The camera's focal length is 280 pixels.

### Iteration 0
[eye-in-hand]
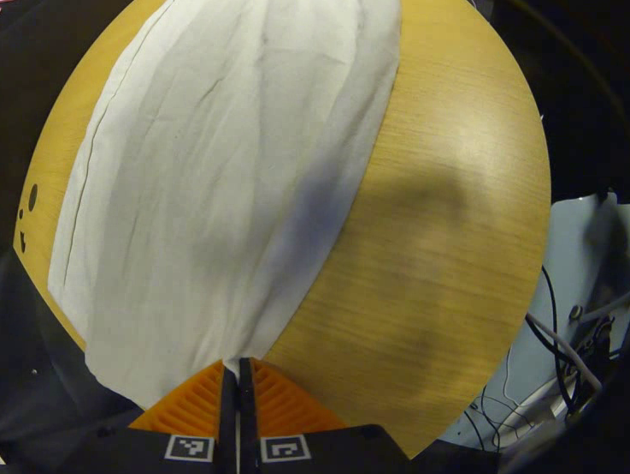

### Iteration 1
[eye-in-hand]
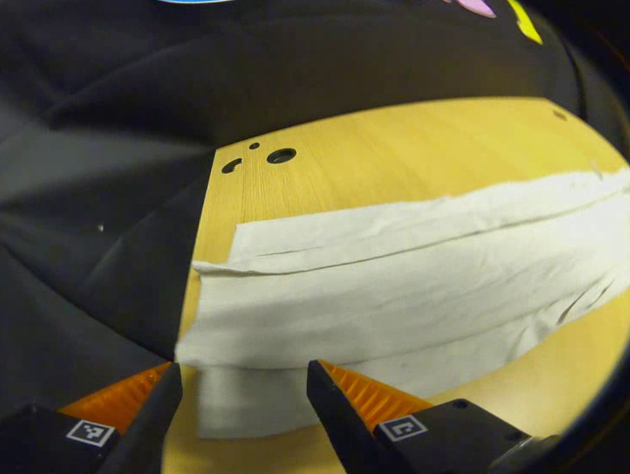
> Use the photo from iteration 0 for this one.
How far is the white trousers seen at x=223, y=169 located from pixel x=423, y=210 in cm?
11 cm
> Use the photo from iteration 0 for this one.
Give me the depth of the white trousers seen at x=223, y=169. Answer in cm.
15 cm
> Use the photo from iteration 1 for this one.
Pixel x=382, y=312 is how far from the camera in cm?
21 cm
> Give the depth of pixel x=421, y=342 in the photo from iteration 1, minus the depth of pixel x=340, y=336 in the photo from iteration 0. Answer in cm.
5 cm
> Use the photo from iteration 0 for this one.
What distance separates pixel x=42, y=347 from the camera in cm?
31 cm
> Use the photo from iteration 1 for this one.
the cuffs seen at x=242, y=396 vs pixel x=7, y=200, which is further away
pixel x=7, y=200
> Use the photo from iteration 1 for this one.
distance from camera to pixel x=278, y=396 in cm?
16 cm
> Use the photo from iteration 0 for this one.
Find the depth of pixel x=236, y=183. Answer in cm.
15 cm
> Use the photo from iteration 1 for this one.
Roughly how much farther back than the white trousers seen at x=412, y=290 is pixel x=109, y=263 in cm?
21 cm
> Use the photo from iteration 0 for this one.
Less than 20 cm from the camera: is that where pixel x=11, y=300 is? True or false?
false
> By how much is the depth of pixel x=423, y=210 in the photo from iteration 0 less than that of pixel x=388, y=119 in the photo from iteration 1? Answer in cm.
40 cm
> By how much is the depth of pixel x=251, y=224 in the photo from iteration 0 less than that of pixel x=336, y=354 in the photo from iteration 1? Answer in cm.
4 cm
